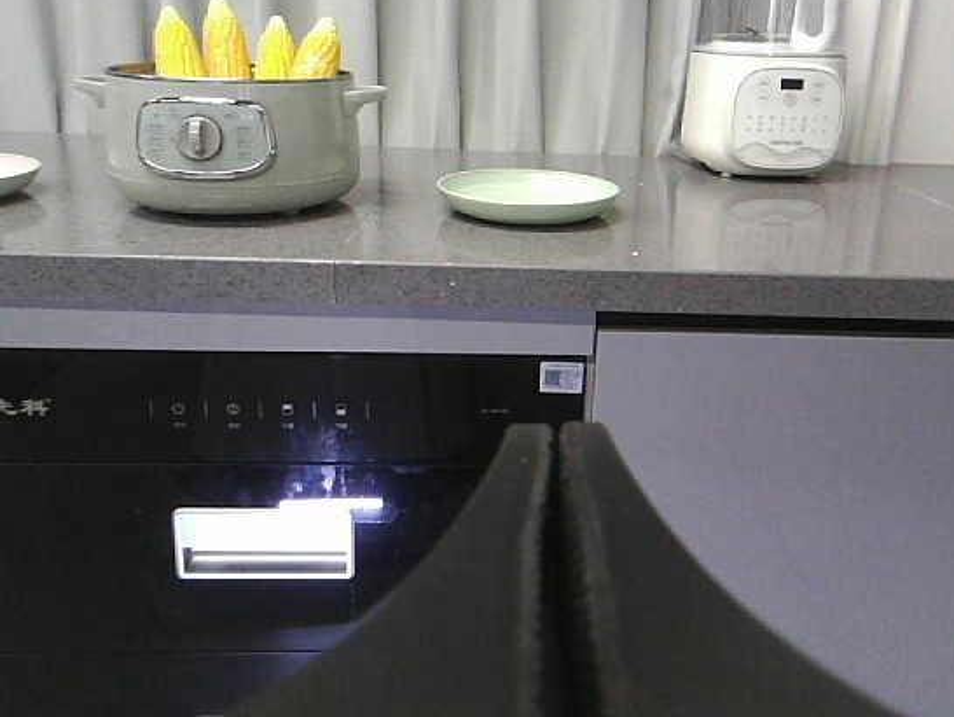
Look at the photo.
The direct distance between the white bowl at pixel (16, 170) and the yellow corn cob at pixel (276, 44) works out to 29.5 cm.
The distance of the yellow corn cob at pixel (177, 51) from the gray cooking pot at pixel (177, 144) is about 18.3 cm.
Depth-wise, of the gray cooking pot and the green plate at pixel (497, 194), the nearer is the gray cooking pot.
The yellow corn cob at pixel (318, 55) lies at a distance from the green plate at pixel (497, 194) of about 24.1 cm.
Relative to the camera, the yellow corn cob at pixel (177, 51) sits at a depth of 91.7 cm.
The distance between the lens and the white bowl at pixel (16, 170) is 89.9 cm.
